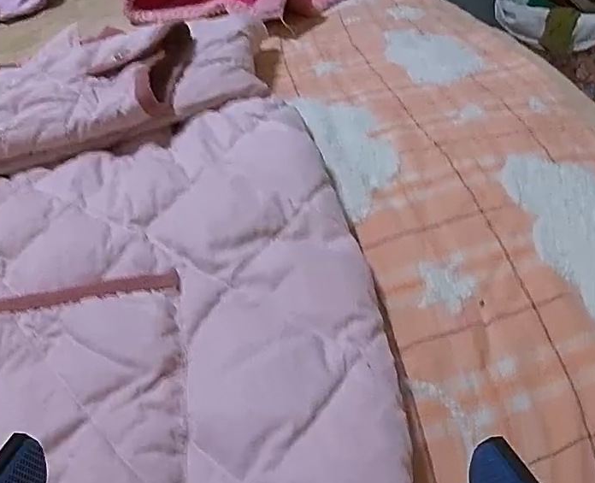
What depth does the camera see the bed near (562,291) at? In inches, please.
It's roughly 10.3 inches from the lens.

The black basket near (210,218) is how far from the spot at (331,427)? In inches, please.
I can't tell, because I don't see any black basket.

